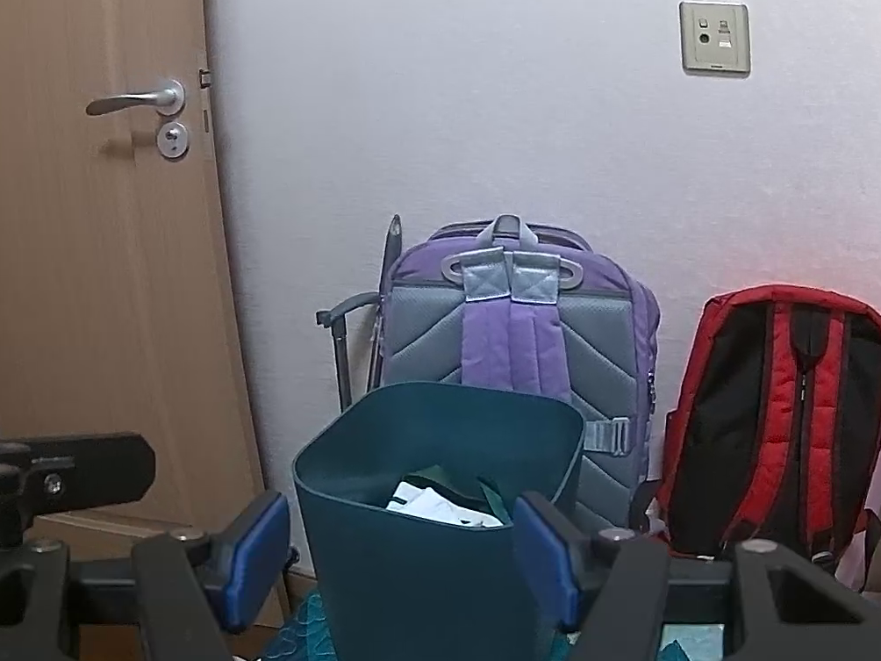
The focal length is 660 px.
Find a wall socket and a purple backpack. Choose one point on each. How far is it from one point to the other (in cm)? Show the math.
Wall socket: pixel (711, 27), depth ≈ 63.4 cm
Purple backpack: pixel (505, 305), depth ≈ 67.2 cm
Difference in the image plane ≈ 41.2 cm
Depth difference = 67.2 - 63.4 = 3.8 cm
Distance = √(difference in the image plane² + depth difference²) = √(41.2² + 3.8²) = 41.4 cm
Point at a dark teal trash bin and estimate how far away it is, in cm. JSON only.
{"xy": [427, 606], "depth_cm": 48.3}
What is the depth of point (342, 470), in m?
0.612
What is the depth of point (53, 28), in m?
0.822
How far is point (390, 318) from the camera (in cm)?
75.0
